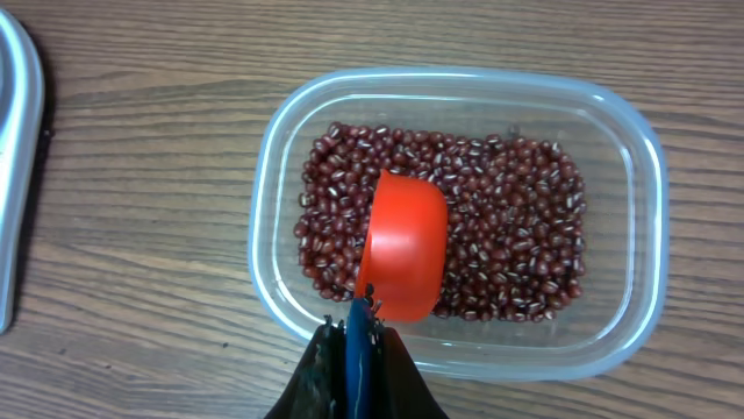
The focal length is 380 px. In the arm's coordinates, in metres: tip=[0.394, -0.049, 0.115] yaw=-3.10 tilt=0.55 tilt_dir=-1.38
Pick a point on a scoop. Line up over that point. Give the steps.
Scoop: pixel (401, 268)
Going straight down, the gripper lands at: (368, 346)
Offset right in the image ≈ 0.008 m
Offset up in the image ≈ 0.019 m
Image right, in the arm's axes = (cos(yaw), sin(yaw)) = (cos(-3.10), sin(-3.10)) = (-0.999, -0.042)
Image up, in the arm's axes = (-sin(yaw), cos(yaw)) = (0.042, -0.999)
Move = offset right × image right + offset up × image up = 0.008 × (-0.999, -0.042) + 0.019 × (0.042, -0.999) = (-0.007, -0.019) m
New position = tip + move = (0.394, -0.049) + (-0.007, -0.019) = (0.387, -0.068) m
Length of the move = √((-0.007)² + (-0.019)²) = 0.02025 m
Lined up to begin with (within 0.02 m)? 0.02025 ≥ 0.02, so no
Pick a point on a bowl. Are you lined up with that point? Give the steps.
Bowl: pixel (458, 100)
Going straight down, the gripper lands at: (368, 346)
Offset right in the image ≈ 0.032 m
Offset up in the image ≈ 0.087 m
Image right, in the arm's axes = (cos(yaw), sin(yaw)) = (cos(-3.10), sin(-3.10)) = (-0.999, -0.042)
Image up, in the arm's axes = (-sin(yaw), cos(yaw)) = (0.042, -0.999)
Move = offset right × image right + offset up × image up = 0.032 × (-0.999, -0.042) + 0.087 × (0.042, -0.999) = (-0.028, -0.088) m
New position = tip + move = (0.394, -0.049) + (-0.028, -0.088) = (0.366, -0.137) m
Length of the move = √((-0.028)² + (-0.088)²) = 0.092 m
Lined up (within 0.02 m)? 0.092 ≥ 0.02, so no
